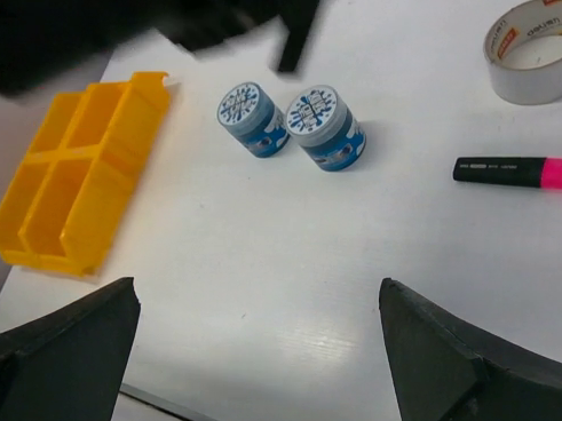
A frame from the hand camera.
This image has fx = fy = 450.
Operator: distance camera the spot at [251, 370]
No need to be exact. Say it as you would aloud.
Robot: Four hundred forty-six millimetres.
Operator: For this image, determine the depth of the spot at [9, 196]. No need to be exact. Say it as you would aloud.
Robot: Seven hundred sixty millimetres.
Operator: Let me know the depth of the spot at [338, 28]. No need to be exact. Say it as you would aloud.
Robot: Six hundred twelve millimetres.
